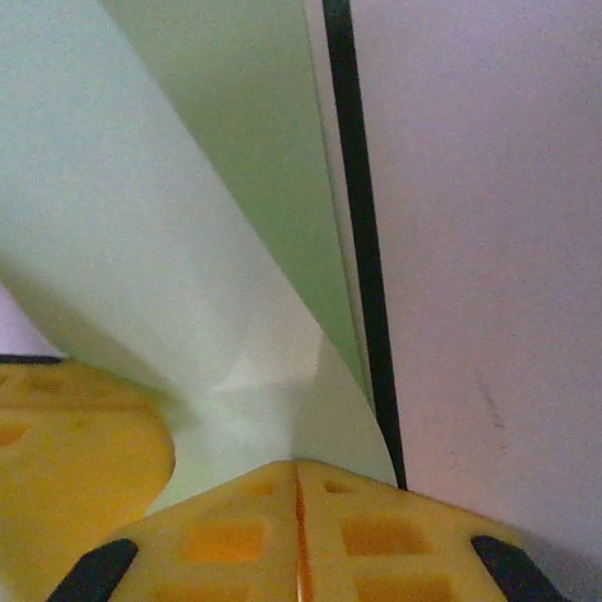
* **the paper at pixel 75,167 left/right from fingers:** 0.048 meters to the left
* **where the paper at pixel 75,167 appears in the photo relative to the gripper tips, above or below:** above
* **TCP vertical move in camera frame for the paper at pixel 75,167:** up
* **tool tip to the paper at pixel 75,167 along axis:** 0.040 meters
